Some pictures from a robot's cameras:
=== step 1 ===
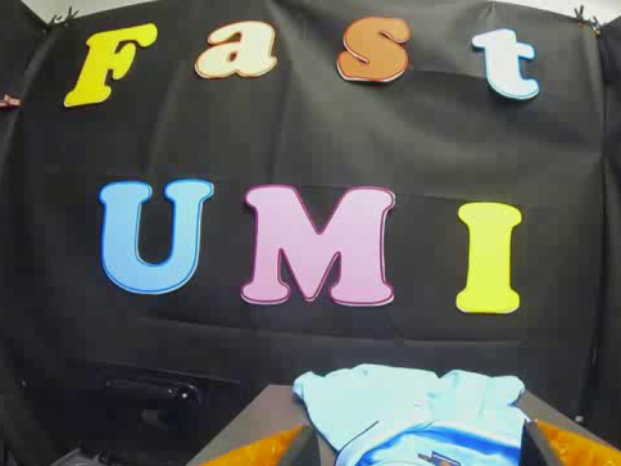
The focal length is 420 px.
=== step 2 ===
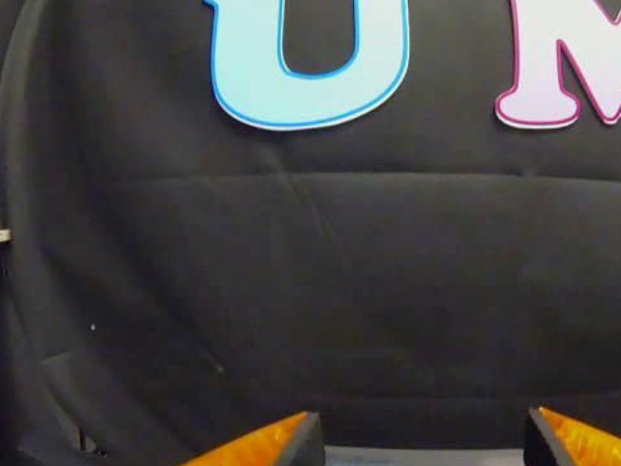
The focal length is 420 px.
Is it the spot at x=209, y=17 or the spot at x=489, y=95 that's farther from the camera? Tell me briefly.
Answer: Farther: the spot at x=209, y=17
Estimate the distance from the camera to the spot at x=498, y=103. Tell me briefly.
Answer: Looks like 0.480 m.
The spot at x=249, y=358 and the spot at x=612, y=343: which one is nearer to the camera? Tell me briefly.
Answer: It's the spot at x=612, y=343.
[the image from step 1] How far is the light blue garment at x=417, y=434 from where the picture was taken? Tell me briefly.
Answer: Roughly 0.314 m from the viewpoint.
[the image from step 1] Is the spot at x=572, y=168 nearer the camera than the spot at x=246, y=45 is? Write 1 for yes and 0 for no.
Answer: 1
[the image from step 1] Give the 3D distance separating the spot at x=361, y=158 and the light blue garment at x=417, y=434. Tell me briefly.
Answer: I'd say 0.805 m.
